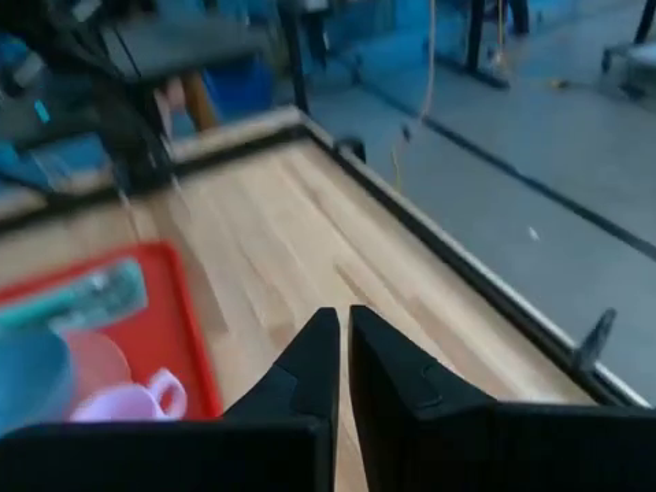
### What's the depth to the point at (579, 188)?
2.24 meters.

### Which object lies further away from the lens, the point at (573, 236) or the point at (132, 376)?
The point at (573, 236).

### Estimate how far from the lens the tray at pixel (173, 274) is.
0.68 meters.

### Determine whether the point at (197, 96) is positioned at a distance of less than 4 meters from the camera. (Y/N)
Y.

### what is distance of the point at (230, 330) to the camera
0.59 meters.

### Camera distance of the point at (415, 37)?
3.87 meters.

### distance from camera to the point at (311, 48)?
3.64 meters.

